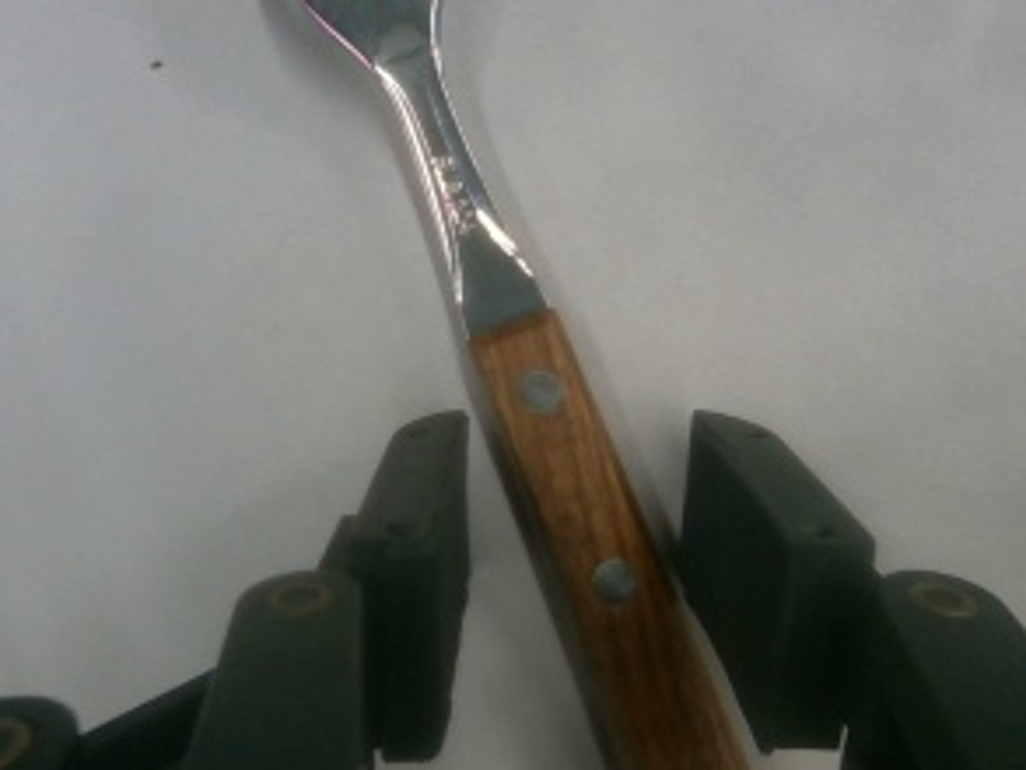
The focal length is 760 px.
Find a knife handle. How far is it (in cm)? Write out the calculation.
Pixel: (674, 757)
Edge pixels: (555, 614), (662, 571)
Size in pixels = sqrt((662 - 555)**2 + (614 - 571)**2) = 115 px
True size ~ 1.6 cm
Distance = focal length * true size / size in pixels = 760 * 1.6 / 115 = 10.6 cm
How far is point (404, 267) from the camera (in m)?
0.113
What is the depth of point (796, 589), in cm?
6.7
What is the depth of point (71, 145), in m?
0.116
